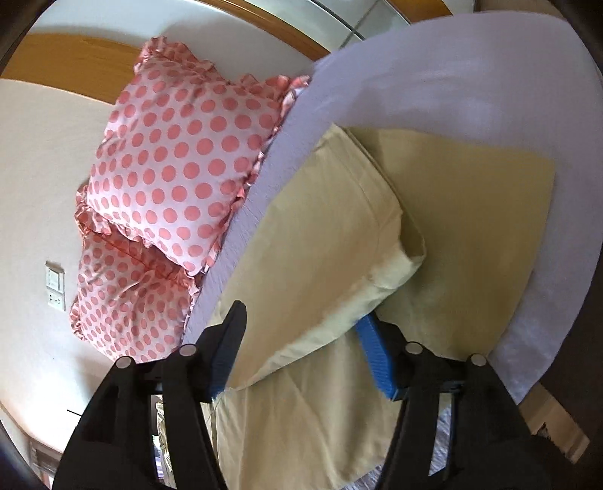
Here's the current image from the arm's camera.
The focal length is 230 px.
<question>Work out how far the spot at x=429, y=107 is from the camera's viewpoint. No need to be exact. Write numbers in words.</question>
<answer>Thirteen centimetres</answer>
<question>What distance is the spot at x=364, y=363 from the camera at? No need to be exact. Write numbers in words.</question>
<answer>Eleven centimetres</answer>
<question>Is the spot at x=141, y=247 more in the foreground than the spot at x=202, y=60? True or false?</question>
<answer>False</answer>
